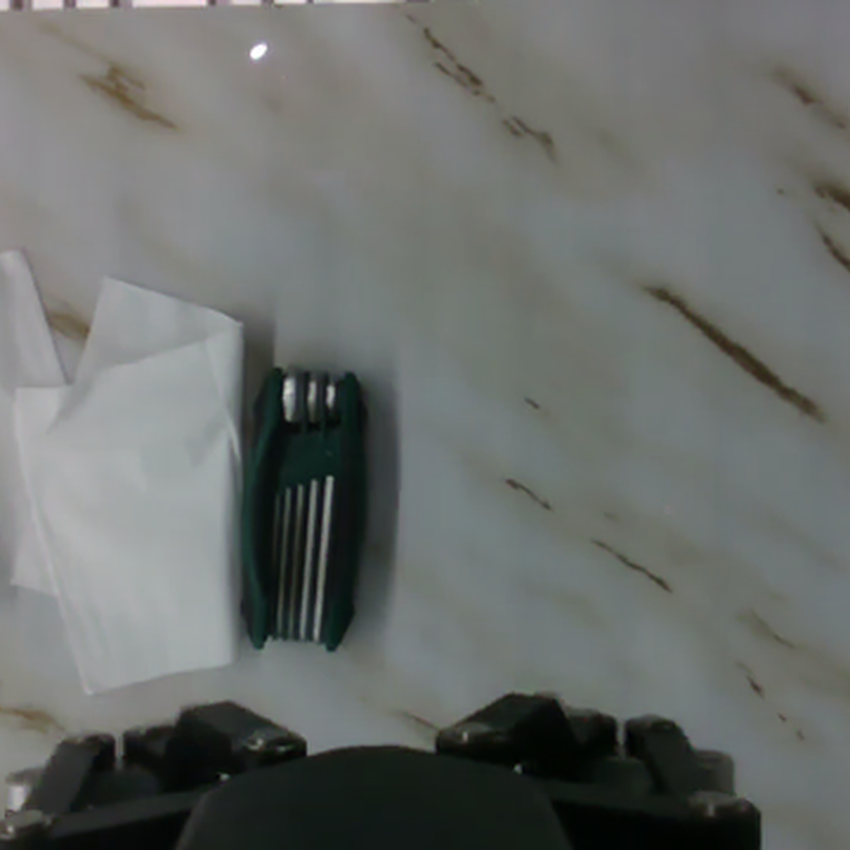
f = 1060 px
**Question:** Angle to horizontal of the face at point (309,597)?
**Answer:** Around 2°

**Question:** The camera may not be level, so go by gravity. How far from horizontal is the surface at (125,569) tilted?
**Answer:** Around 0°

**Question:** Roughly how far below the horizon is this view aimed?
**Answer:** Around 86°

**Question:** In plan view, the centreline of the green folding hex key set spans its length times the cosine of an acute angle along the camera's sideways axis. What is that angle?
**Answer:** Around 90°

